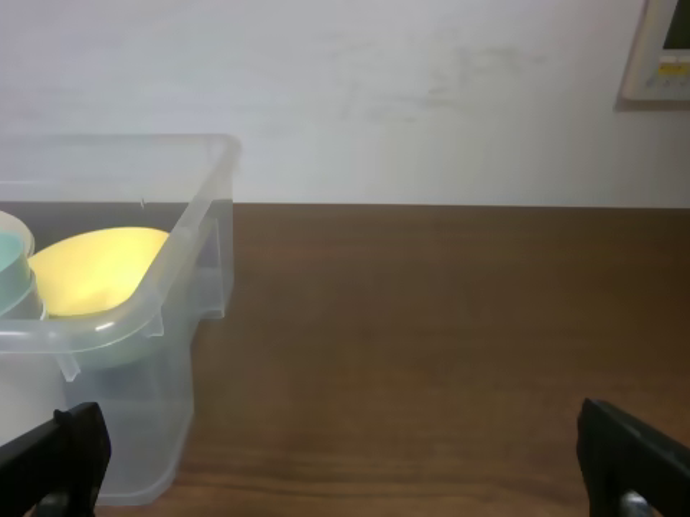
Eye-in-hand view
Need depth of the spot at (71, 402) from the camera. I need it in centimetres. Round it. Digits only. 20
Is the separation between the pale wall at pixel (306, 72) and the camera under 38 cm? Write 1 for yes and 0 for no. 0
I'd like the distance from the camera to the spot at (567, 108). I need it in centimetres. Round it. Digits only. 56
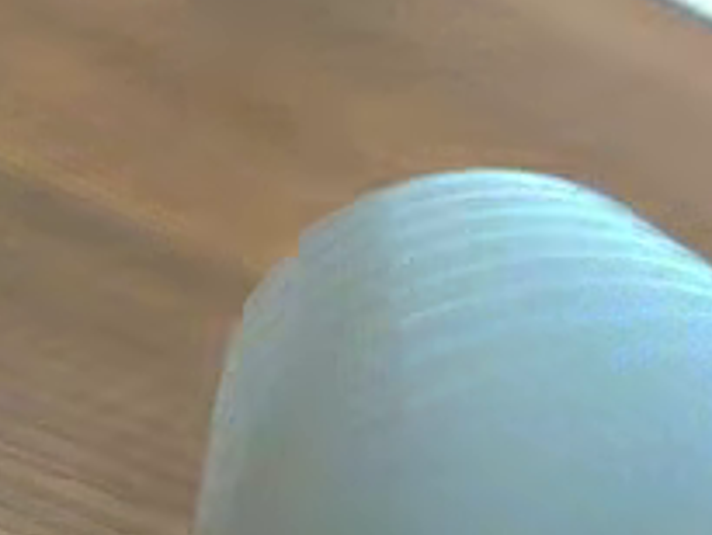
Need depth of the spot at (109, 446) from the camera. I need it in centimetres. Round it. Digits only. 33
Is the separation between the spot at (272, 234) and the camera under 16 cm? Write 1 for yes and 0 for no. 0
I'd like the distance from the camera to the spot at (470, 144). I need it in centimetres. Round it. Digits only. 38
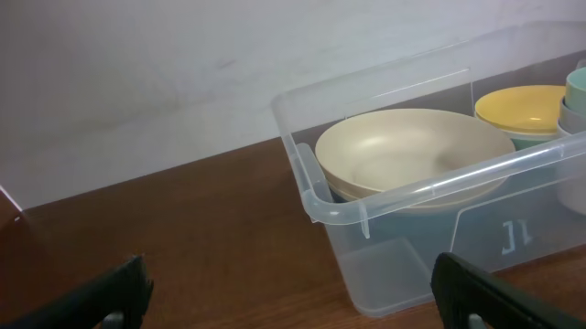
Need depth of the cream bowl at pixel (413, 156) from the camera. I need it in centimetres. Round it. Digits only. 39
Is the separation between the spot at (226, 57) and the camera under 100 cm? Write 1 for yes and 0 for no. 1
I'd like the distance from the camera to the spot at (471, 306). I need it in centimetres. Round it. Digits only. 8
